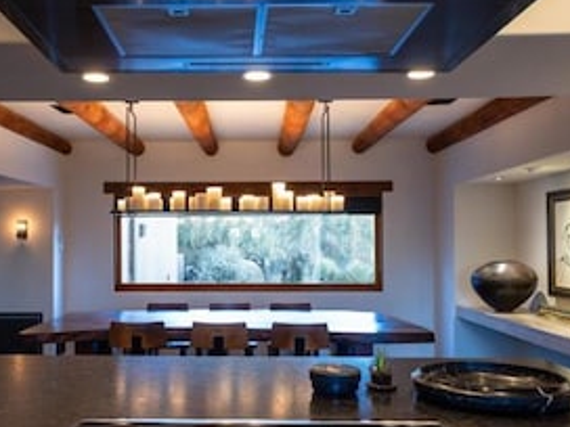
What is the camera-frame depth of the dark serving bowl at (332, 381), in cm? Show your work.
Opposite edges: (309, 380), (361, 380)
True size across the line of sight ~ 15.4 cm
Size in the image = 361 - 309 = 52 px
Focal length ~ 630 px
Depth = focal length * true size / size in the image = 630 * 15.4 / 52 = 186.6 cm
